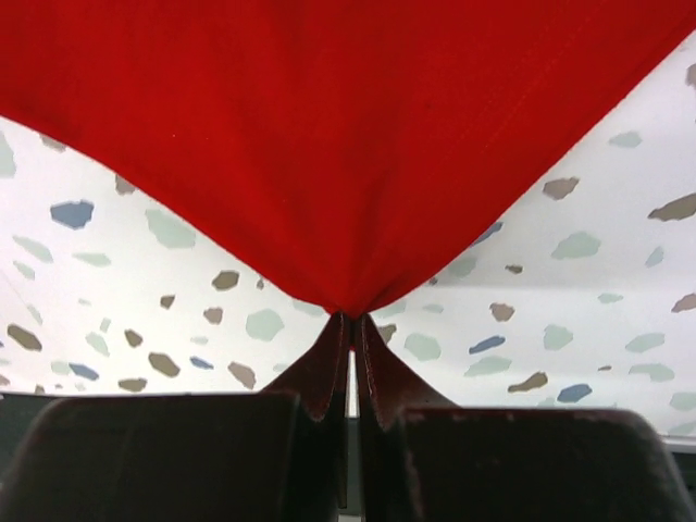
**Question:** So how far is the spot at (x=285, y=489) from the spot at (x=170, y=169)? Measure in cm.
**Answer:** 12.7

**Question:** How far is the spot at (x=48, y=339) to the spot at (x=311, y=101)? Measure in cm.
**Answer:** 18.5

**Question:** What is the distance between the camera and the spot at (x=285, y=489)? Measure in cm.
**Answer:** 3.6

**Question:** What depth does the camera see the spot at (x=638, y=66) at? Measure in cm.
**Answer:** 10.8

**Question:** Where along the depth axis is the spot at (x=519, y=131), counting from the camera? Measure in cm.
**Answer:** 12.1

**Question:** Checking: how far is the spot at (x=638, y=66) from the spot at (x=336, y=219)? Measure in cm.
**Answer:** 9.3

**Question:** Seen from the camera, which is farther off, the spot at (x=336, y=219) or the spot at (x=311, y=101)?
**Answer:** spot at (x=336, y=219)

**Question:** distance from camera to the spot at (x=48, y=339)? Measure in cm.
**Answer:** 21.0

